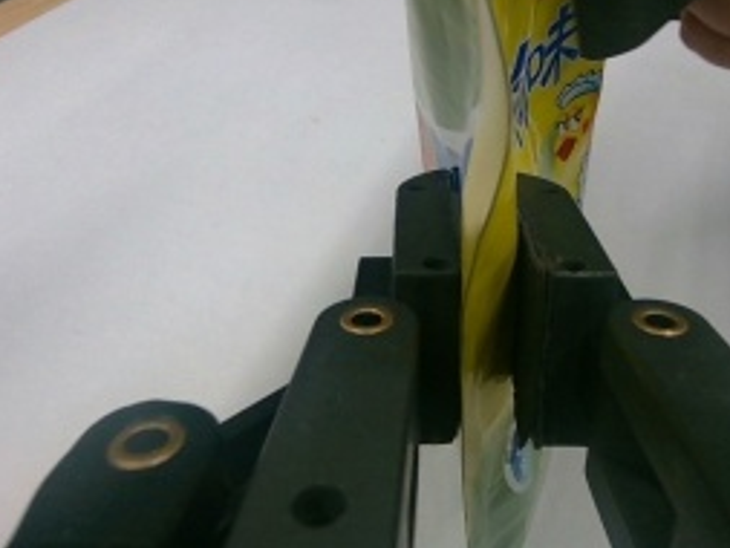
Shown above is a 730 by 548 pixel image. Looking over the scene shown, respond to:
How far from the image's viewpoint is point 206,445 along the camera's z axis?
64mm

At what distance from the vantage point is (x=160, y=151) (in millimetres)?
348

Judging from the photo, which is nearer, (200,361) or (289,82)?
(200,361)

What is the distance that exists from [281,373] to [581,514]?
115 mm

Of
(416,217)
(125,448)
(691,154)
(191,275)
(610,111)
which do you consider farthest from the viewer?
(610,111)

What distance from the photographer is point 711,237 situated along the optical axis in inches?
10.47

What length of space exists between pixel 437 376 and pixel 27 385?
0.208 m

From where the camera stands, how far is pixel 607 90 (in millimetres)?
360

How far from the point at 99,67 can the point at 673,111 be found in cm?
36.0

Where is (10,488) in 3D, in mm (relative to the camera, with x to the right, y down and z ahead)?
(-112, 69, 215)

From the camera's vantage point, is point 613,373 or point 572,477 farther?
point 572,477

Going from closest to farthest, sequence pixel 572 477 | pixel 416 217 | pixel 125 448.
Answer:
pixel 125 448
pixel 416 217
pixel 572 477

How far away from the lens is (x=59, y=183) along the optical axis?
333 mm

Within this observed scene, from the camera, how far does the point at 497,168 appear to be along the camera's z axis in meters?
0.080

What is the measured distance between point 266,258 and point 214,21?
261 mm

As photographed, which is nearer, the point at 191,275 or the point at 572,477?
the point at 572,477

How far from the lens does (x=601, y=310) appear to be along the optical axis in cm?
7.9

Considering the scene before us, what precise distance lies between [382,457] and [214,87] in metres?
0.370

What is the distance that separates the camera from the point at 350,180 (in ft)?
1.038

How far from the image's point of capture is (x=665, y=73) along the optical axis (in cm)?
37.1

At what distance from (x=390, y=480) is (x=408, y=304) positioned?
0.032 m

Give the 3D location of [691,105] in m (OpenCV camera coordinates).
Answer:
(0.191, -0.099, 0.343)

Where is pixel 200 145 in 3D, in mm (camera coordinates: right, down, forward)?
(-88, -70, 348)
